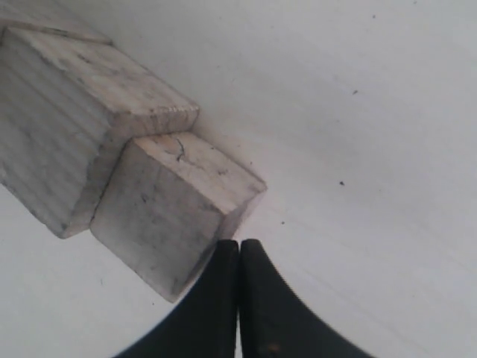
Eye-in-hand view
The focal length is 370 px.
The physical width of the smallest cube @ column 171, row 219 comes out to 3.9 centimeters.
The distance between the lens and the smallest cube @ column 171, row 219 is 11.0 centimeters.
